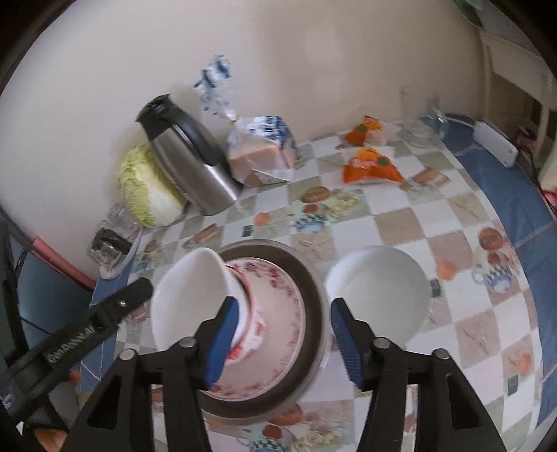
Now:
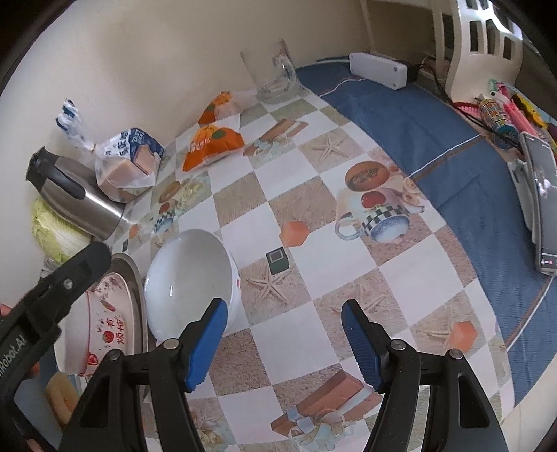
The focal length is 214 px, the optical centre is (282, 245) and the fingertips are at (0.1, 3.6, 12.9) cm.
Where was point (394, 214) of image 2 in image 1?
[504, 273]
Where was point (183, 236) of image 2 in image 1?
[375, 248]
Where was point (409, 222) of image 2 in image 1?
[511, 280]
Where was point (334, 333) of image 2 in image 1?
[463, 348]
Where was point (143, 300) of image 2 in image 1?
[326, 296]
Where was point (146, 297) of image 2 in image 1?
[328, 293]
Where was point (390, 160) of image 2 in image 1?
[504, 231]
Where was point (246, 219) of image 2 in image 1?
[409, 248]
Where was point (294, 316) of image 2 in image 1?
[441, 332]
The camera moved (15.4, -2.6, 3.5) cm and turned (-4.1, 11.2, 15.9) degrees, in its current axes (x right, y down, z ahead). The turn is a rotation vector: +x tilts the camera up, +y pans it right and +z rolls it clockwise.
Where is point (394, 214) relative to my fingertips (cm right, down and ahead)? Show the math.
In image 1: (504, 273)
Lens distortion: too large to triangulate
Depth by eye ~ 19.1 cm
Right of the camera ~ 11.1 cm
Down from the camera ~ -3.1 cm
Offset = (right, down, depth) - fingertips = (11.1, -3.1, 19.1) - (0.1, 3.6, 12.9) = (11.0, -6.7, 6.2) cm
Between the fingers? no
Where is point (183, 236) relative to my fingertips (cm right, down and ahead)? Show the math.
In image 1: (375, 248)
Lens distortion: too large to triangulate
Depth by eye ~ 20.1 cm
Right of the camera ~ -10.0 cm
Down from the camera ~ -0.9 cm
Offset = (right, down, depth) - fingertips = (-10.0, -0.9, 20.1) - (0.1, 3.6, 12.9) = (-10.1, -4.5, 7.2) cm
Between the fingers? no
